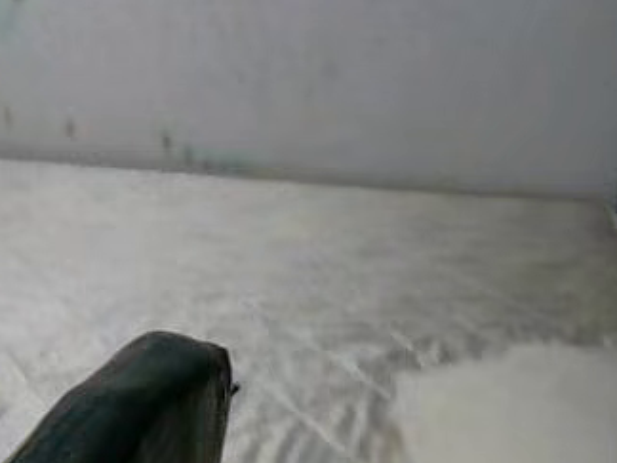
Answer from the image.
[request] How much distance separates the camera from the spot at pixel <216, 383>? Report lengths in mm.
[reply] 96 mm.
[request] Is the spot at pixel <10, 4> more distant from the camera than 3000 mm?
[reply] No.
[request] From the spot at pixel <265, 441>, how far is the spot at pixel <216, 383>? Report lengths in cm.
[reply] 65.2 cm.
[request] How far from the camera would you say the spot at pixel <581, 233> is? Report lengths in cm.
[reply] 118.8 cm.
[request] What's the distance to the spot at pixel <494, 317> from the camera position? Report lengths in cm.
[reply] 93.9 cm.
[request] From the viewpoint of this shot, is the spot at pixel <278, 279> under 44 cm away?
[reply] No.
